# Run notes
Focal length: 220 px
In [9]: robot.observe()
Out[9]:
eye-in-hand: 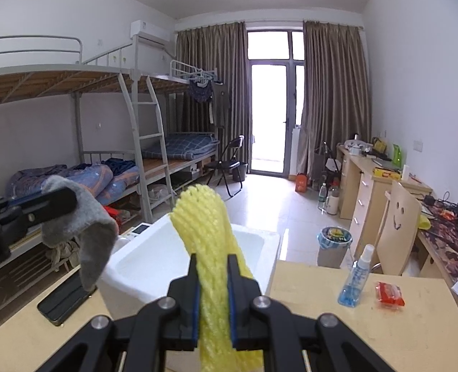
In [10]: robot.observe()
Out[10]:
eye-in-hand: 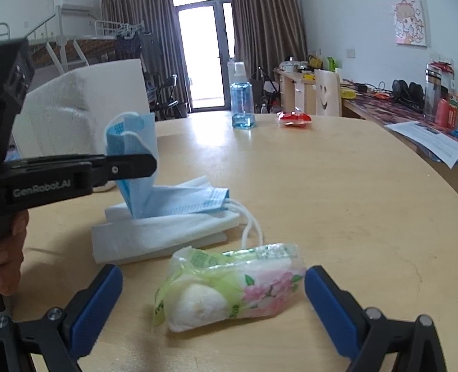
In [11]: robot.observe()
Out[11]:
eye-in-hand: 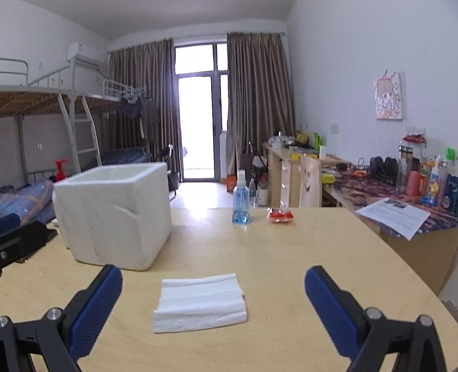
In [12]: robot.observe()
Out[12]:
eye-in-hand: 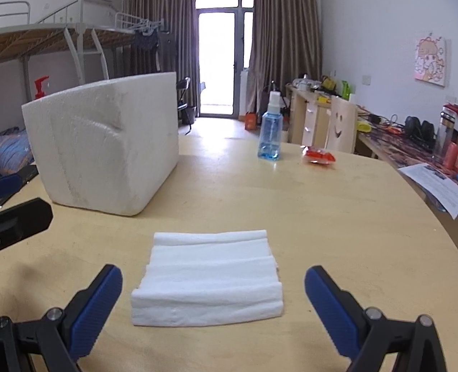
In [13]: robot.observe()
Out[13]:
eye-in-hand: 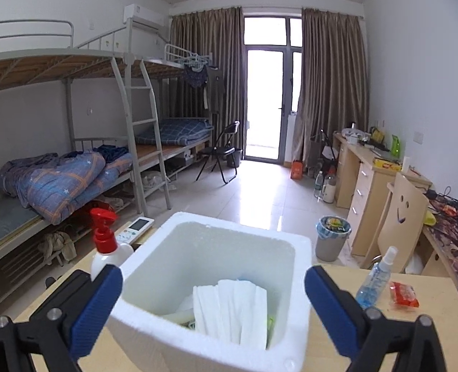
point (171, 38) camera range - 3.303 m.
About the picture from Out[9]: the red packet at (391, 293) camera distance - 0.319 m.
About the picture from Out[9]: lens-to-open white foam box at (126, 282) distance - 0.188 m.
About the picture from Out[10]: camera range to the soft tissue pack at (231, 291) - 0.103 m.
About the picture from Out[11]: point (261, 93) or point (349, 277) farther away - Point (261, 93).
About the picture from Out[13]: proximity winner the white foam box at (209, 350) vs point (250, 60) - The white foam box at (209, 350).
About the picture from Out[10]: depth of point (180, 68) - 3.282 m.
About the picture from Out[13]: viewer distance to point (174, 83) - 3.606 m.
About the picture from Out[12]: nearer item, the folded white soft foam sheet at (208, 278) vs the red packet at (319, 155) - The folded white soft foam sheet.
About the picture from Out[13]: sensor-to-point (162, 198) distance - 2.346 m.
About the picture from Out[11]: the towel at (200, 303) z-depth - 0.255 m.
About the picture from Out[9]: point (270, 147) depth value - 3.779 m.
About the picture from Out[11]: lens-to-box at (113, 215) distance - 0.314 m.
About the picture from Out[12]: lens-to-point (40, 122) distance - 0.193 m.
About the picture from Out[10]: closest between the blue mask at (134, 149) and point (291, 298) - Point (291, 298).
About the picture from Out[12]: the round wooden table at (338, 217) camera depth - 0.271 m.
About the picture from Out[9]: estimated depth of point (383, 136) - 2.312 m.
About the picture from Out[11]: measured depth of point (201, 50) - 3.540 m.
